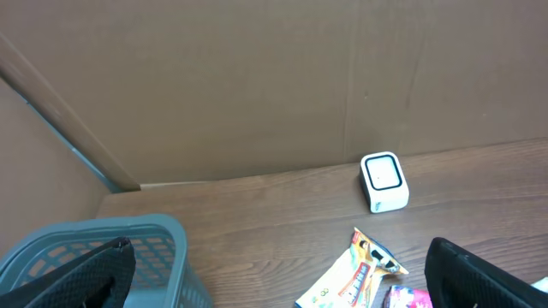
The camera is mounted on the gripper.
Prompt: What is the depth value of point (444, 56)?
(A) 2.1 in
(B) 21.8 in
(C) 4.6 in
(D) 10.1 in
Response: B

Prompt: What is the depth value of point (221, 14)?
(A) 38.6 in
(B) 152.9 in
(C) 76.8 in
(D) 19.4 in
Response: D

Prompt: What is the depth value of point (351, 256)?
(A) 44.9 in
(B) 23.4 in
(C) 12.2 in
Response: B

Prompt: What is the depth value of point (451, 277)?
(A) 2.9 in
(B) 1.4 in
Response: A

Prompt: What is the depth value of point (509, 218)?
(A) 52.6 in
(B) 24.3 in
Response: B

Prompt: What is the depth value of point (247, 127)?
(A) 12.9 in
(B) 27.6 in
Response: B

